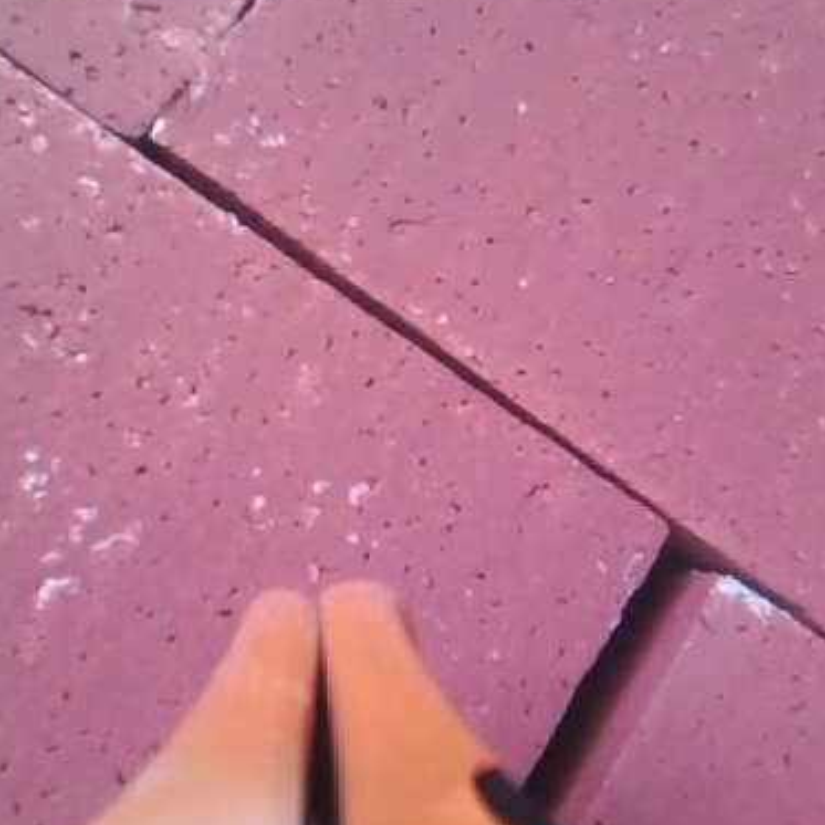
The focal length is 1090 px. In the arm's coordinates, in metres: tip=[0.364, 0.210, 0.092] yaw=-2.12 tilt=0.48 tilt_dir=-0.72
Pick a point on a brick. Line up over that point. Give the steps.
Brick: at (691, 173)
Spot straight below the gripper: (287, 616)
Offset right in the picture ≈ 0.073 m
Offset up in the picture ≈ 0.080 m
Picture right, in the arm's axes = (cos(yaw), sin(yaw)) = (cos(-2.12), sin(-2.12)) = (-0.522, -0.853)
Picture up, in the arm's axes = (-sin(yaw), cos(yaw)) = (0.853, -0.522)
Move = offset right × picture right + offset up × picture up = 0.073 × (-0.522, -0.853) + 0.080 × (0.853, -0.522) = (0.030, -0.104) m
New position = tip + move = (0.364, 0.210) + (0.030, -0.104) = (0.394, 0.106) m
Length of the move = √(0.030² + (-0.104)²) = 0.108 m
Lined up before the move (within 0.02 m)? 0.108 ≥ 0.02, so no
